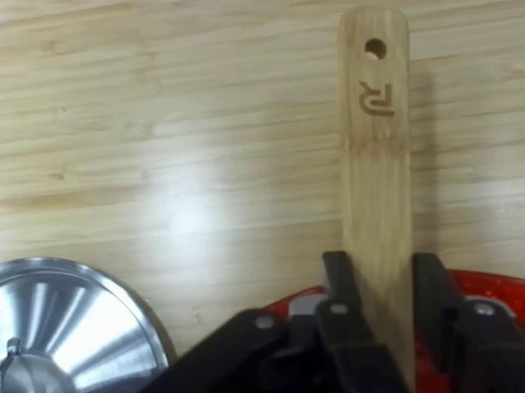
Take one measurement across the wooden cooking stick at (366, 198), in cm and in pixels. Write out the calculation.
True size ≈ 2.1 cm
Endpoints: (342, 199), (410, 198)
Size in pixels = √((410 − 342)² + (199 − 198)²) = 68 px
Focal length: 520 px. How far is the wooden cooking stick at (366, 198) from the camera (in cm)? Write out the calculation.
Distance from the camera = focal length × true size / size in pixels = 520 × 2.1 / 68 = 16.1 cm
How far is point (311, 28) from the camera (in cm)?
21.9
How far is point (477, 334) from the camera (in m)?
0.116
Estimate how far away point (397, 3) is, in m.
0.215
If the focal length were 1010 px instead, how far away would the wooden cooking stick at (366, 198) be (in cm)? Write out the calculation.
Distance from the camera = focal length × true size / size in pixels = 1010 × 2.1 / 68 = 31.2 cm
